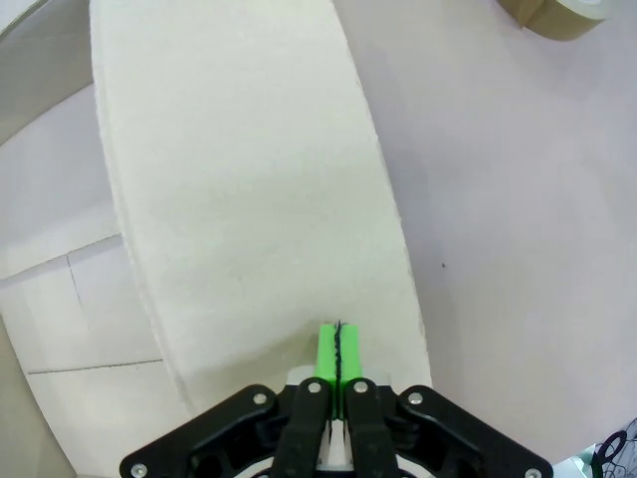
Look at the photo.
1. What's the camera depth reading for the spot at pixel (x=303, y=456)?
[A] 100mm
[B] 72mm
B
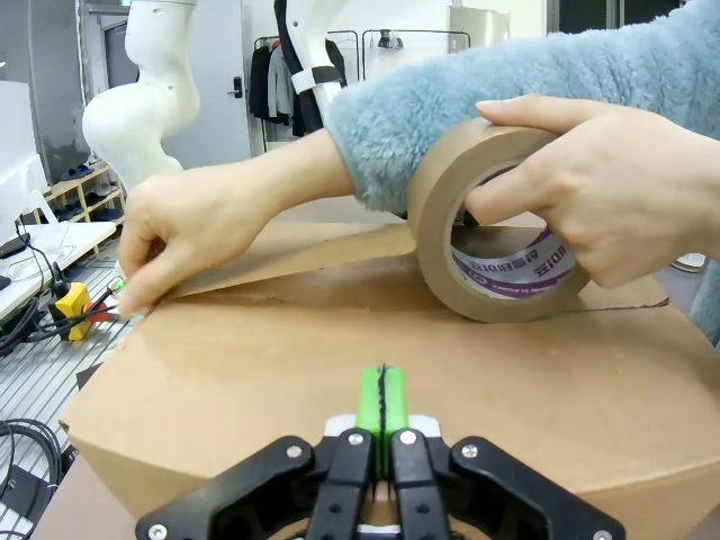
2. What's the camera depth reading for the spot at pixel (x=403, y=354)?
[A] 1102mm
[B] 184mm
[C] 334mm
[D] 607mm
B
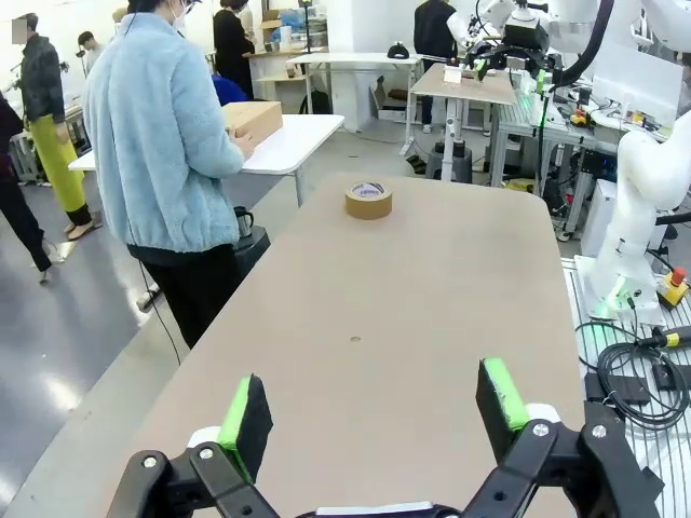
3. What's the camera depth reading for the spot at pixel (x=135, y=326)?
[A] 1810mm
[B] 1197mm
A
